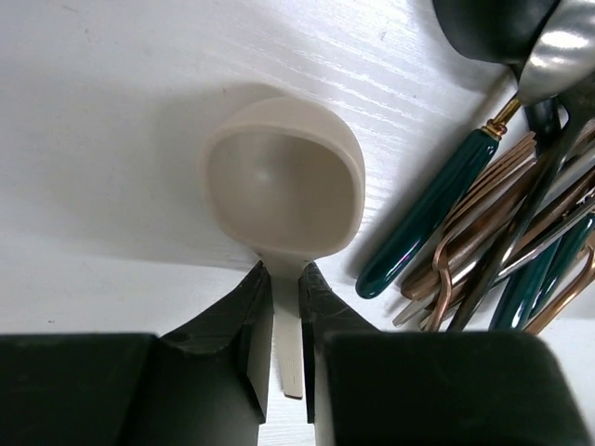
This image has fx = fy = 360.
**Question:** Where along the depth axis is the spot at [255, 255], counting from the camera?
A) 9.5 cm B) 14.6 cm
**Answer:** B) 14.6 cm

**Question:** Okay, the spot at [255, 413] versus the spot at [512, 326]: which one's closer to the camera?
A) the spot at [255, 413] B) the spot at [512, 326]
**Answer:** A) the spot at [255, 413]

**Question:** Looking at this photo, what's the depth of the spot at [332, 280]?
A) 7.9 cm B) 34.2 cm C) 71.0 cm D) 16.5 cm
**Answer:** D) 16.5 cm

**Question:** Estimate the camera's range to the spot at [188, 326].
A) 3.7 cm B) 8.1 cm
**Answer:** B) 8.1 cm

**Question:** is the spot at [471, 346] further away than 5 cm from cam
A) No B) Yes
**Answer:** A) No

